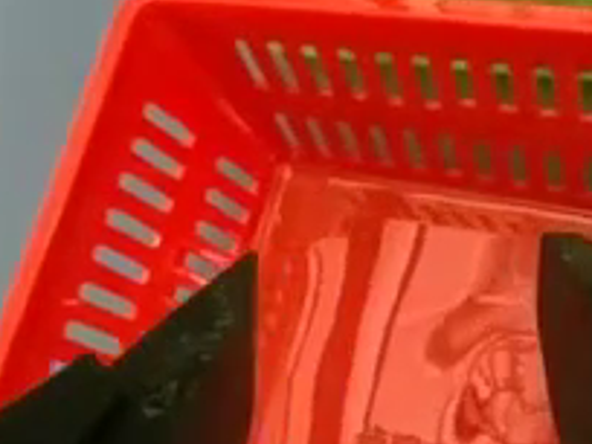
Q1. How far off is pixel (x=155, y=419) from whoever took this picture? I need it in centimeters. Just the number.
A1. 6.6

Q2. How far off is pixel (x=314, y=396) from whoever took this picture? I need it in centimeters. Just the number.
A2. 19.1

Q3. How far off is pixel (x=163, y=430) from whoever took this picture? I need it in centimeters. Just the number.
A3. 6.6

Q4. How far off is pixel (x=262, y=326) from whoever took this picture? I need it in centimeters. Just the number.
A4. 19.9

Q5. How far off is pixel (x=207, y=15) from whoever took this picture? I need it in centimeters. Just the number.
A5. 16.6

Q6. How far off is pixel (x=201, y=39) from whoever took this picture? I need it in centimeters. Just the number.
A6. 17.3

